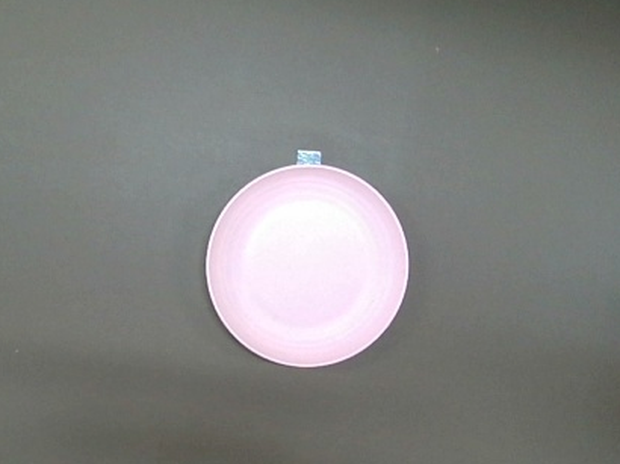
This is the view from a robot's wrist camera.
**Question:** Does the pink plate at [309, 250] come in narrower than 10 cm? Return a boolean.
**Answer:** False

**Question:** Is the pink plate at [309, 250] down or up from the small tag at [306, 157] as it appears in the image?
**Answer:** Down.

